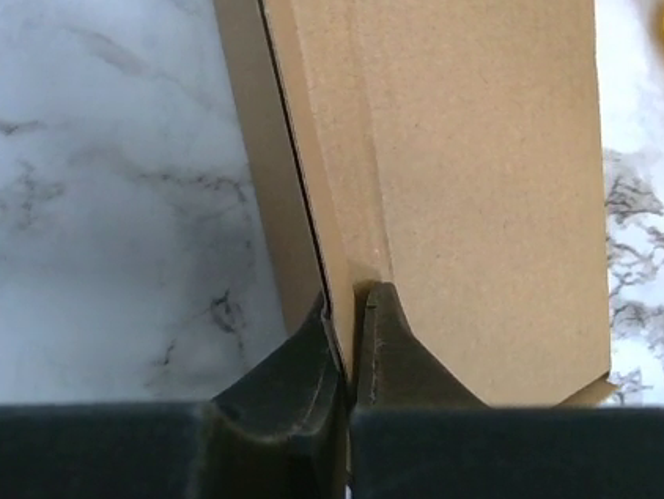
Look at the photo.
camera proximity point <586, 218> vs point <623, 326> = point <586, 218>
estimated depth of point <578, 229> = 194 mm
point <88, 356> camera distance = 172 mm
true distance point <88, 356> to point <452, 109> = 117 mm
